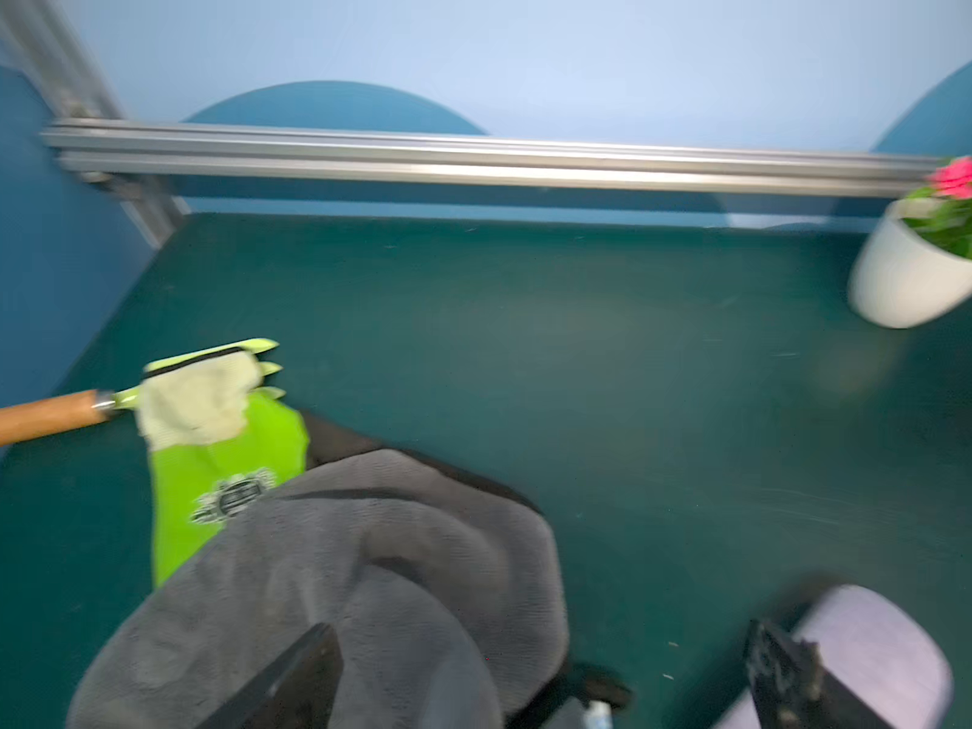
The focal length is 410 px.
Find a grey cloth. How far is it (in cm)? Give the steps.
Pixel: (375, 548)
Edge pixels: (158, 589), (561, 589)
Size in the image = 561 - 158 = 403 px
Real size ≈ 20.3 cm
Depth = focal length * real size / size in the image = 410 * 20.3 / 403 = 20.7 cm
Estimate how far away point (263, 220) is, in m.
0.43
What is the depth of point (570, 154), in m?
0.39
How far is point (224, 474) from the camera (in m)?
0.26
